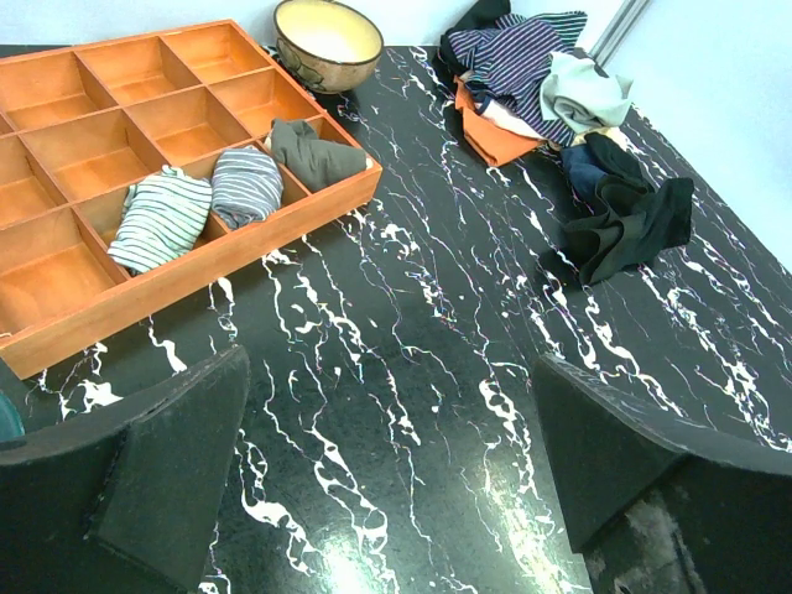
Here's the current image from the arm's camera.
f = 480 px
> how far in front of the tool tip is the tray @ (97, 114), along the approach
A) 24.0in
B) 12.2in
B) 12.2in
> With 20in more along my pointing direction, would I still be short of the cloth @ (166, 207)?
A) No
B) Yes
A) No
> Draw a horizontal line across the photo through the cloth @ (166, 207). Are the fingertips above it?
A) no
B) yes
A) no
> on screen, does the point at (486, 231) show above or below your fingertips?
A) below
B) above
B) above
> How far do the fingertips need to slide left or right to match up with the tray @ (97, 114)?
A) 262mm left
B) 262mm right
A) 262mm left
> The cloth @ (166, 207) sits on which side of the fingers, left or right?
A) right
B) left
B) left
